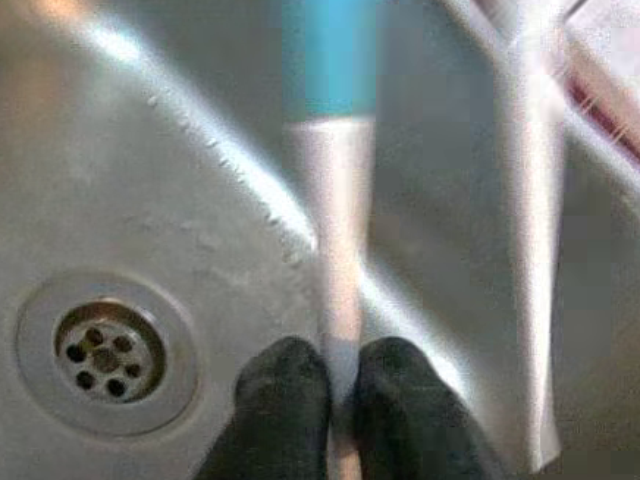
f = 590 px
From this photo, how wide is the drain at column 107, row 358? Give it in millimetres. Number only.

81

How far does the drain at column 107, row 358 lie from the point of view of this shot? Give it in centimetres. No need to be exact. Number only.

27

